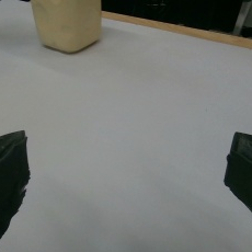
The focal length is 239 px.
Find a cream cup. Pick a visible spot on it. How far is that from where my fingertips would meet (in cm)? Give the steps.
Where the fingertips would meet: pixel (121, 145), depth ≈ 11.2 cm
Cream cup: pixel (66, 22), depth ≈ 32.4 cm
Ahead = object depth - fingertip depth = 32.4 - 11.2 = 21.2 cm
Right of the fingertips ≈ -5.8 cm
Down from the fingertips ≈ -15.5 cm
Total distance = √(ahead² + right² + down²) = √(21.2² + (-5.8)² + (-15.5)²) = 26.9 cm
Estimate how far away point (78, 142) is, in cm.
22.0
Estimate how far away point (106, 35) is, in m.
0.410
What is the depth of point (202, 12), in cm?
158.9
